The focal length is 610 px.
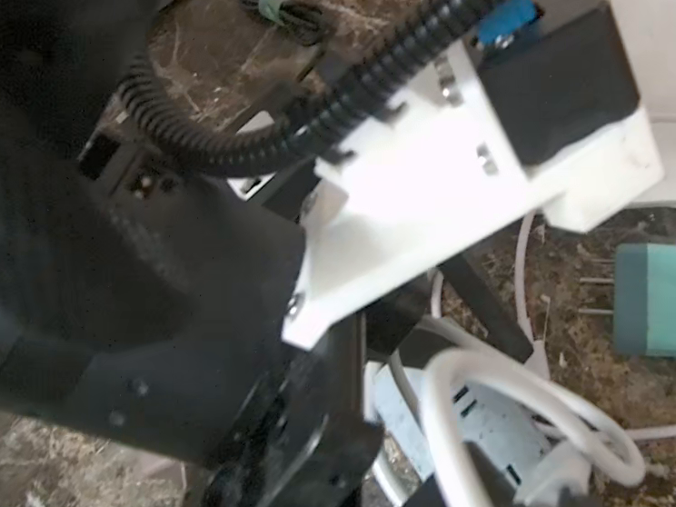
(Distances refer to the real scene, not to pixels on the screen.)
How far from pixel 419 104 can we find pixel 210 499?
0.093 meters

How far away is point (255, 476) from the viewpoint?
138 mm

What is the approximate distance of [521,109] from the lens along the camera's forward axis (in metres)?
0.115

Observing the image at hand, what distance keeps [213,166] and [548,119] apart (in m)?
0.074

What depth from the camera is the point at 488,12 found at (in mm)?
105

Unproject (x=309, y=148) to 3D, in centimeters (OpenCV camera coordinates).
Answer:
(-0.5, -2.0, 13.1)

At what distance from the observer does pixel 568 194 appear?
12.6 cm

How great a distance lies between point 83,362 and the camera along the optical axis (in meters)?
0.140

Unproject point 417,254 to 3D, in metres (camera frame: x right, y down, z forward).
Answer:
(0.017, 0.000, 0.130)

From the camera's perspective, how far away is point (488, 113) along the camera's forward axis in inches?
4.58

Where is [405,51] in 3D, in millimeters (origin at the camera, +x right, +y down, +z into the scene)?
(12, -35, 113)

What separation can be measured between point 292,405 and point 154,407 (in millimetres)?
28

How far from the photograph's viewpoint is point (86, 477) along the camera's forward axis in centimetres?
34.8

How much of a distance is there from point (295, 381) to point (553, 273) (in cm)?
16.9

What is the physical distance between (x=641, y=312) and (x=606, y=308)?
3.2 centimetres

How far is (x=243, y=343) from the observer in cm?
14.4

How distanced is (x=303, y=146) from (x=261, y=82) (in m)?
0.263

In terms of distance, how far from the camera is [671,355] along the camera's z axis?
229mm
